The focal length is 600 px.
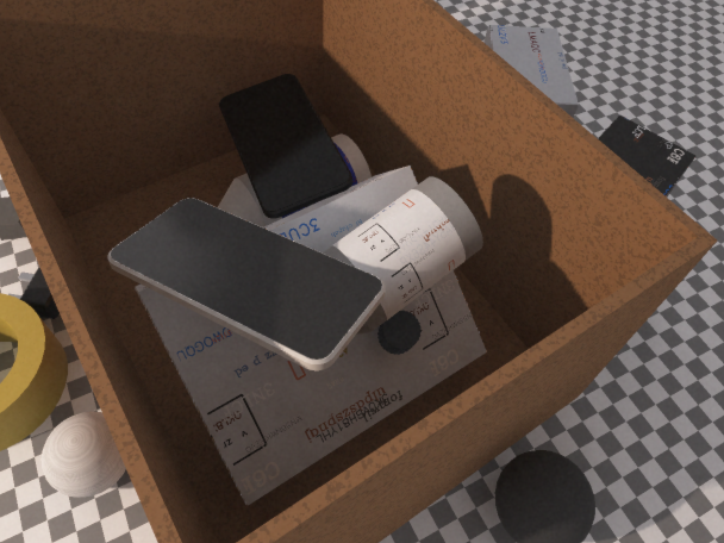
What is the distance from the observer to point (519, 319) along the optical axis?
50.9cm

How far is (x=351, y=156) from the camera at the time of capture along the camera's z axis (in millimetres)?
540

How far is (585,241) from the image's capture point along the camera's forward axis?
15.49 inches

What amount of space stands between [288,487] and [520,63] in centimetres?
38.3

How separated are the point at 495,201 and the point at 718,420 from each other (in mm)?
260

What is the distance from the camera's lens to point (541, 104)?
0.370m

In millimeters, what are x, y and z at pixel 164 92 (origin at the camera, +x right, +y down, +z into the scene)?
(-173, -159, 529)

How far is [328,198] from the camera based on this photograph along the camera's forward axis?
1.525 feet

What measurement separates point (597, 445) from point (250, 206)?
34.1cm

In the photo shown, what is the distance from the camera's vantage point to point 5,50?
42.8 centimetres

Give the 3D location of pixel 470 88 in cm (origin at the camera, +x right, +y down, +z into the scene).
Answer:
(7.8, -13.0, 42.2)

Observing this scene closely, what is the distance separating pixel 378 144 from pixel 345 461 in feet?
0.974

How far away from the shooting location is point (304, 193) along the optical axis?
458mm

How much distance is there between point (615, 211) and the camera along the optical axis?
1.176 ft

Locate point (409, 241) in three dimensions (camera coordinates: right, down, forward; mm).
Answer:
(29, -19, 364)

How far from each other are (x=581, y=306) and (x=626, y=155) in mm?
119

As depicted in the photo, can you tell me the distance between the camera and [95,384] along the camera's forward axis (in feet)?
0.848

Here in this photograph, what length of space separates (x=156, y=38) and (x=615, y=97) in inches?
20.53
